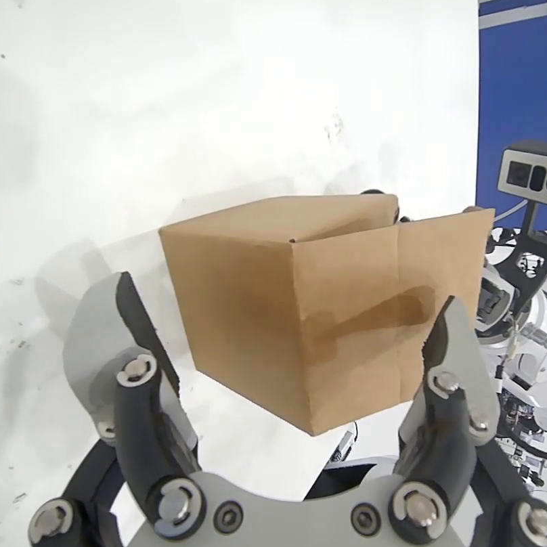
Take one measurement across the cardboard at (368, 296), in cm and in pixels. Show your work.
True size ≈ 14.4 cm
Endpoints: (189, 343), (481, 268)
Apparent size = √((481 - 189)² + (343 - 268)²) = 301 px
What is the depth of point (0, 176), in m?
0.102
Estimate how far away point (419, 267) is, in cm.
12.6
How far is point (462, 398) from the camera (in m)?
0.081
